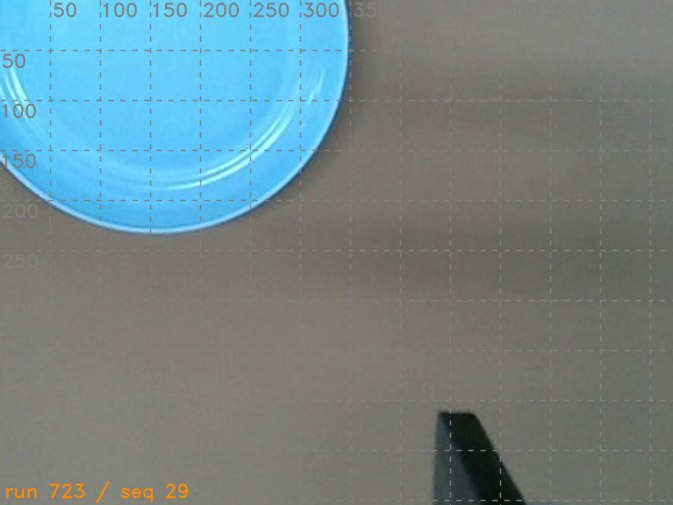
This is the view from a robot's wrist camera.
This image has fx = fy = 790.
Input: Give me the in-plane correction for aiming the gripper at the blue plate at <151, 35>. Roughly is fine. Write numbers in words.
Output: five centimetres left; nine centimetres up
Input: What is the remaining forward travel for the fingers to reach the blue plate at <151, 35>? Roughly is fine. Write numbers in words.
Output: twenty-six centimetres
